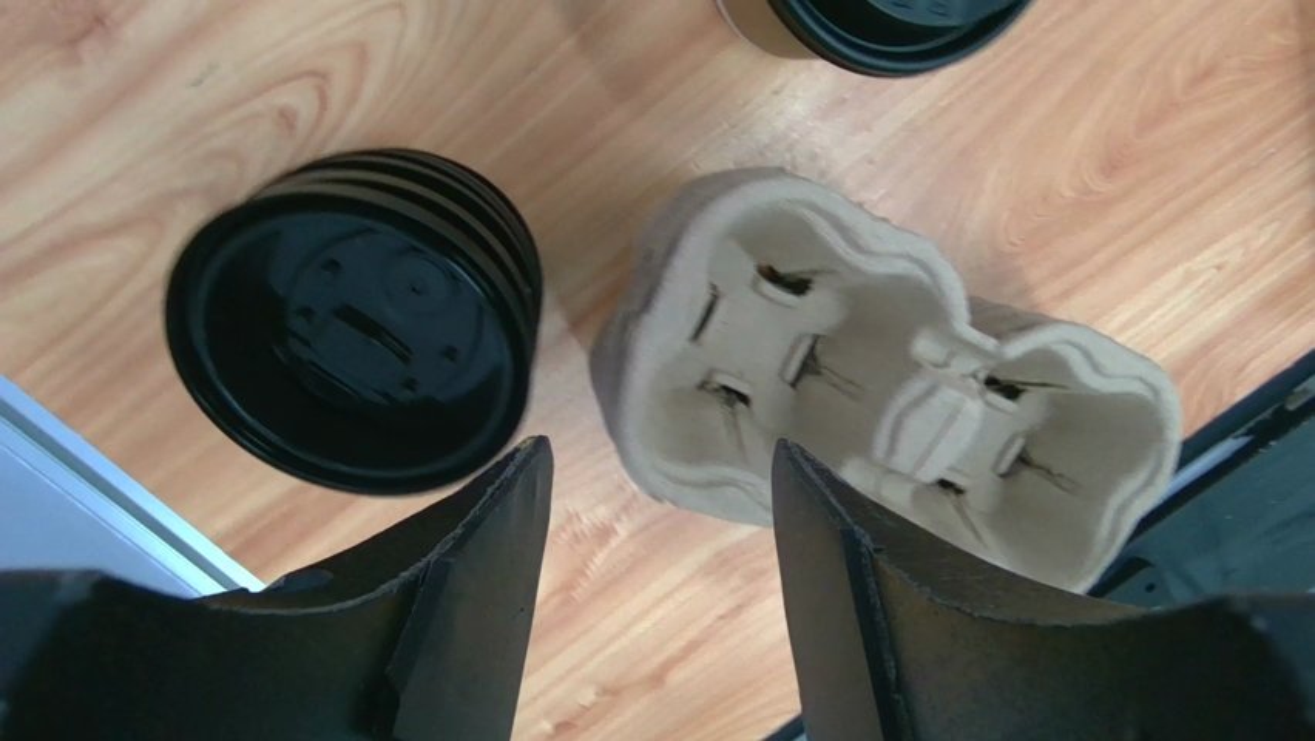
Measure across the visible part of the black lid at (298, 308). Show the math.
True size ≈ 8.8 cm
Edges: (168, 289), (534, 343)
Apparent size = sqrt((534 - 168)^2 + (343 - 289)^2) = 370 px
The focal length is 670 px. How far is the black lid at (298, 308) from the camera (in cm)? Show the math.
Distance from the camera = focal length * true size / apparent size = 670 * 8.8 / 370 = 15.9 cm
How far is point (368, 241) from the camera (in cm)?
16.2
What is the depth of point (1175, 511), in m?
0.370
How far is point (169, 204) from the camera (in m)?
0.231
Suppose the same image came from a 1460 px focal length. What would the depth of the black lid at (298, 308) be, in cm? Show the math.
Distance from the camera = focal length * true size / apparent size = 1460 * 8.8 / 370 = 34.7 cm
